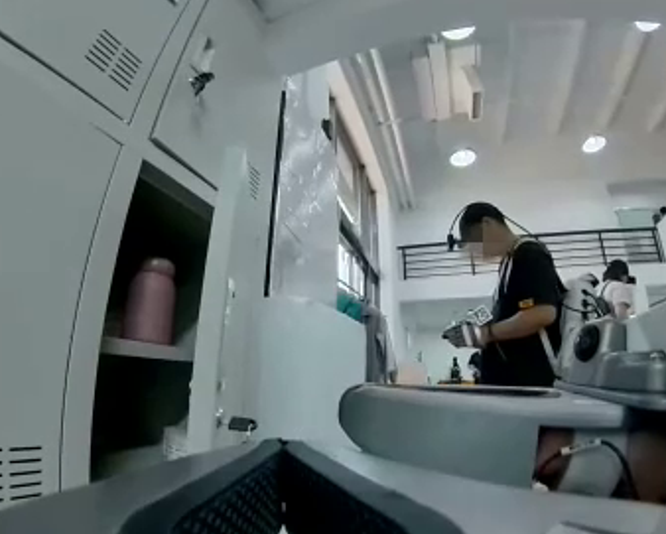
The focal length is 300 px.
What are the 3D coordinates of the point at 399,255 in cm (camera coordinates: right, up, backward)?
(132.3, 24.4, -600.0)

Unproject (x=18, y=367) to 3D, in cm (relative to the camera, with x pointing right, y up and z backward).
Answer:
(-24.9, -7.6, -15.1)

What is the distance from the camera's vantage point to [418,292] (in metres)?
5.658

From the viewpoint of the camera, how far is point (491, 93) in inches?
173.90

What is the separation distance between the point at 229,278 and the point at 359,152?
5.279 m

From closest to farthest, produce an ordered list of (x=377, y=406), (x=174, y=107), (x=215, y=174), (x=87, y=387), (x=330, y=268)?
(x=377, y=406), (x=87, y=387), (x=174, y=107), (x=215, y=174), (x=330, y=268)

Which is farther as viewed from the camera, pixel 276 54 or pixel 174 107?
pixel 276 54

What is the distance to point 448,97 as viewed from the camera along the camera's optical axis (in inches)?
179.78

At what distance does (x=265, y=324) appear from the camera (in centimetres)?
55.0

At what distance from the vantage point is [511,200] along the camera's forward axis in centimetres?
567.3

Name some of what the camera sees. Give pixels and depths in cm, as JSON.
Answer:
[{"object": "pink bottle", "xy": [150, 302], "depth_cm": 37.9}]

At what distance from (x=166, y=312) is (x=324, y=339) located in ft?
1.125

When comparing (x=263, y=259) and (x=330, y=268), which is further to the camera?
(x=330, y=268)

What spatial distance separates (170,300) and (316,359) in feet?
1.008

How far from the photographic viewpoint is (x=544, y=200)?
5541 mm

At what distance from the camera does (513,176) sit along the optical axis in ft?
18.988

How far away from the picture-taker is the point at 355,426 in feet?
0.346

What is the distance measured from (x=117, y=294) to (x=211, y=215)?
0.638ft
